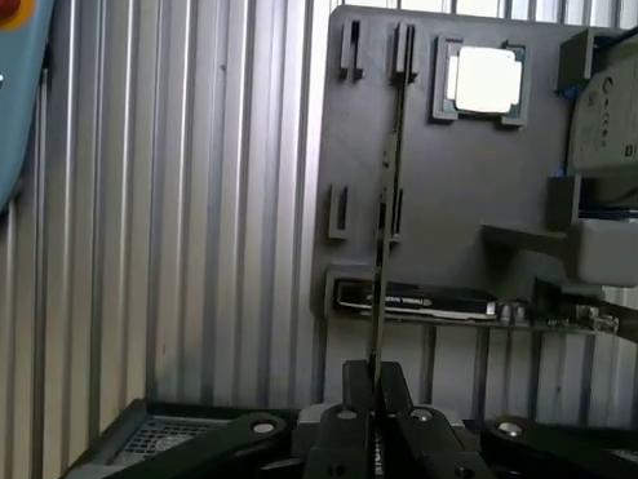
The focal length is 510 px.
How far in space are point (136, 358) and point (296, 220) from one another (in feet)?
0.495

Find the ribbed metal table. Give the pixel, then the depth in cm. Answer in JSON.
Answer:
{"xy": [203, 172], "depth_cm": 35.8}

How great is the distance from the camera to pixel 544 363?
37.0 cm

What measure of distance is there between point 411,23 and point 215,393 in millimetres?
286

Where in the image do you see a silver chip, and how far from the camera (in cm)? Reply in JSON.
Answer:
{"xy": [484, 78], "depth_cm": 33.5}

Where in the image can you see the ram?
(388,172)

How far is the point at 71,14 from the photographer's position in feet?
1.154

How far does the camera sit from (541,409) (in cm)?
37.3

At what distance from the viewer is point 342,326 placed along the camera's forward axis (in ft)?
1.201

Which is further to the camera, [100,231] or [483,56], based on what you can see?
[100,231]

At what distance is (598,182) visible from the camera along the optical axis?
12.18 inches

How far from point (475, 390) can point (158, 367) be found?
23.1 cm

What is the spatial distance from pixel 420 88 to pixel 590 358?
0.767ft

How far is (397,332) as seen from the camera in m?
0.368

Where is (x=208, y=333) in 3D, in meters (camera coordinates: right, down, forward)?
(-0.078, 0.067, 0.365)

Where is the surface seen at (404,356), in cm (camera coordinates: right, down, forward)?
(6.3, 8.5, 37.0)

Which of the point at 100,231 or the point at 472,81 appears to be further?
the point at 100,231

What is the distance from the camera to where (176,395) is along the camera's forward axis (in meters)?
0.368

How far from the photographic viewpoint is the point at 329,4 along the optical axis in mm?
353

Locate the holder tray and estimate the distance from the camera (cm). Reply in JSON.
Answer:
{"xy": [435, 225], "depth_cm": 35.5}
